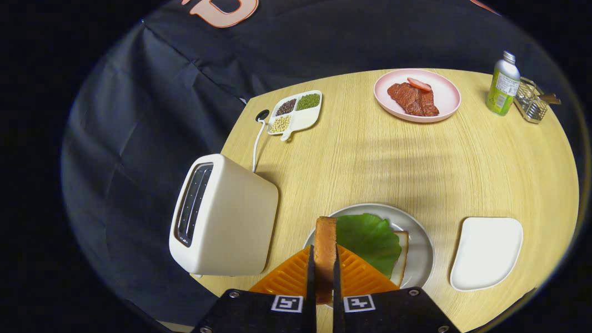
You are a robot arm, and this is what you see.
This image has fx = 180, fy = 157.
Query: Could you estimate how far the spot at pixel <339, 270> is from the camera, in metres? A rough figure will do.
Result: 0.09m
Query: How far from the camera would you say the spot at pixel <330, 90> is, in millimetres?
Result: 504mm
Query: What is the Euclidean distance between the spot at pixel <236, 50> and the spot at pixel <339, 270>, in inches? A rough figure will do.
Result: 38in
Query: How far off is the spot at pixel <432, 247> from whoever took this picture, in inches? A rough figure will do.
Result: 7in
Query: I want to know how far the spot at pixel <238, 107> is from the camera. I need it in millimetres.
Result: 967mm
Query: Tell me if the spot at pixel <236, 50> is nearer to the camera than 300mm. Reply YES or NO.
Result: NO
